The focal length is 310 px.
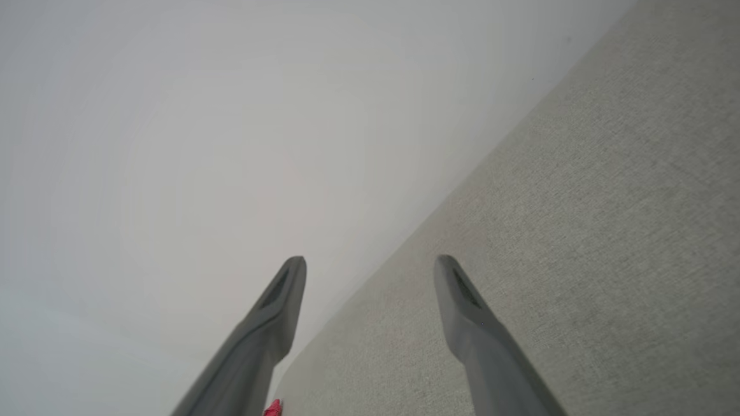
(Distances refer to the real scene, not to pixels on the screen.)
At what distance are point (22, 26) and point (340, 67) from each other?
1.687 feet

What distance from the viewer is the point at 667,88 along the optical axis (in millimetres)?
209

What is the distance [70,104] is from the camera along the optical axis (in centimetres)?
51.2

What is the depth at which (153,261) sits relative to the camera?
689 mm

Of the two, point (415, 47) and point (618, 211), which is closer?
point (618, 211)

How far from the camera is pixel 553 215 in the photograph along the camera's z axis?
245 millimetres

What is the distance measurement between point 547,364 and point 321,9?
18.79 inches

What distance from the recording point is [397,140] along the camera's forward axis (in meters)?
0.53

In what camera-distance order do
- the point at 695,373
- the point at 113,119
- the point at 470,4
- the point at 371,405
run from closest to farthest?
1. the point at 695,373
2. the point at 371,405
3. the point at 470,4
4. the point at 113,119

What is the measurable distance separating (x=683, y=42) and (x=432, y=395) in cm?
32.7

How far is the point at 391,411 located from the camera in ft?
0.97

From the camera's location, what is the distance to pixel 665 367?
0.480 feet

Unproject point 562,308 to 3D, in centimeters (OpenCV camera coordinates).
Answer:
(12.4, 6.5, 20.3)

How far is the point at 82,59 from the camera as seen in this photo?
47.5 cm

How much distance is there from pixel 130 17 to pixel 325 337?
1.963 feet

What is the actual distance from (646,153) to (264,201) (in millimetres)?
553

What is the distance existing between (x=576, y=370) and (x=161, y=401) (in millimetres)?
1275

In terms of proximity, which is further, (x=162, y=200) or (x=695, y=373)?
(x=162, y=200)

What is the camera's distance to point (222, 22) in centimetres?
44.3

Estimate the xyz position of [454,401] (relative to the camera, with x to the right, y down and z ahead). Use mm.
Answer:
(65, 149, 240)

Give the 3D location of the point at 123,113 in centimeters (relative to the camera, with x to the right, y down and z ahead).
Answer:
(-42.1, -16.2, 51.8)

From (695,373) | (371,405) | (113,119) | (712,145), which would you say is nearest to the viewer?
(695,373)
